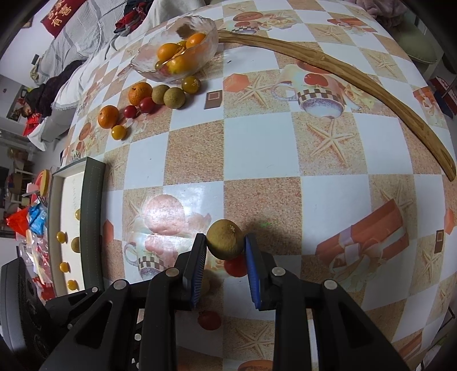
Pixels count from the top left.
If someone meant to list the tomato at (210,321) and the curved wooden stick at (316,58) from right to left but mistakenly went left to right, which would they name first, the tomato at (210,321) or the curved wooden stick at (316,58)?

the tomato

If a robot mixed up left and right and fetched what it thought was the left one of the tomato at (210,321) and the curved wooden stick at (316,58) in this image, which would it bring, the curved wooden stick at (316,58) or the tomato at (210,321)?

the curved wooden stick

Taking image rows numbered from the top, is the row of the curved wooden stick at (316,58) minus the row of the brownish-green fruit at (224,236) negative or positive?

negative

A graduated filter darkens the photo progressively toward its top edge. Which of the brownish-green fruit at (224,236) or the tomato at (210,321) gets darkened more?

the brownish-green fruit

